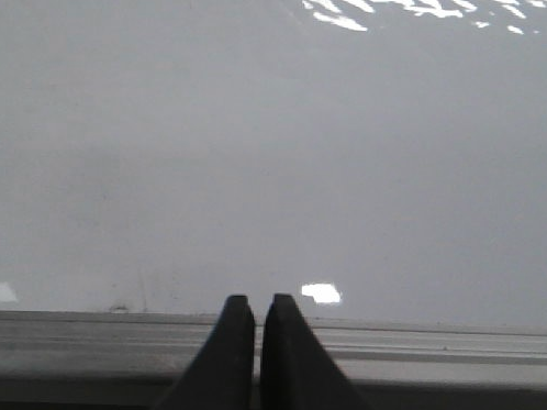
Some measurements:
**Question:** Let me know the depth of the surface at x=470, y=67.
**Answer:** 18.2 centimeters

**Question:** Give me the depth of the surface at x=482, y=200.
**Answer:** 18.0 centimeters

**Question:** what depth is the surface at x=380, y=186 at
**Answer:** 18.1 centimeters

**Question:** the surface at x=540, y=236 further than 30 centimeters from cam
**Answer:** No

